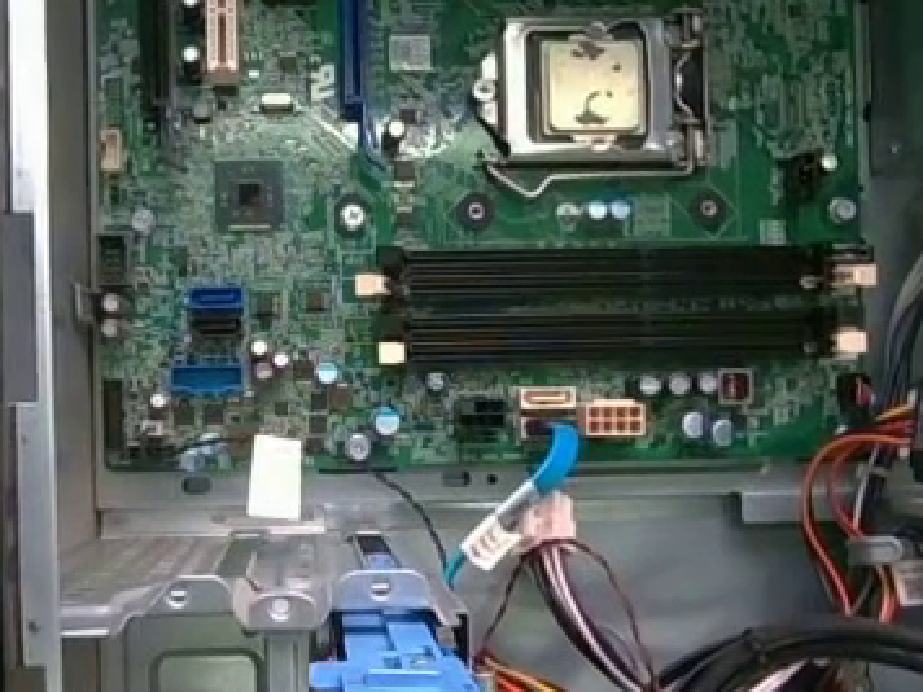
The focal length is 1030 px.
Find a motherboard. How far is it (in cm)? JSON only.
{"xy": [475, 141], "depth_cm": 32.7}
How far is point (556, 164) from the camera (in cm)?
32.6
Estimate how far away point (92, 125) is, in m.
0.322
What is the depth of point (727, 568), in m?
0.339
